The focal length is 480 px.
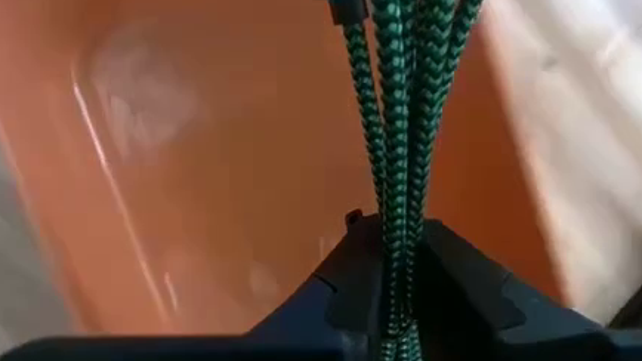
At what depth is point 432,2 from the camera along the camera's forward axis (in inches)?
2.70

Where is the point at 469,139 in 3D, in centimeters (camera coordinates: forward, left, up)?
(21.1, -6.7, 1.8)

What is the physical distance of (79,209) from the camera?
0.181 m

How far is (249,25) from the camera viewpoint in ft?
0.641

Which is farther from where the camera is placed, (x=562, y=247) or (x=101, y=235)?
(x=562, y=247)

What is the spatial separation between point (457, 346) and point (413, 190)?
2.6cm

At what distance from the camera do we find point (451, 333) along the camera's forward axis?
0.241 ft

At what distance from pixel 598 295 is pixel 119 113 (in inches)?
9.38

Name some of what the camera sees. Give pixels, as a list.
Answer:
- green cable (395, 74)

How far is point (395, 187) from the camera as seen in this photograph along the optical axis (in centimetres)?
8.1

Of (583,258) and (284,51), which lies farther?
(583,258)

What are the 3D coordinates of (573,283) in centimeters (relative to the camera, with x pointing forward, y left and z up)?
(23.3, -12.6, -5.1)

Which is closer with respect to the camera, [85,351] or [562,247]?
[85,351]

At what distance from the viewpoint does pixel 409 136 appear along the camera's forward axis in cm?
7.9

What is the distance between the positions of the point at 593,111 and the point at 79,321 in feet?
0.808

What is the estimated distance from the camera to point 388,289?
89 millimetres

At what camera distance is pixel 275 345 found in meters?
0.036

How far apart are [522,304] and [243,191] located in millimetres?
149
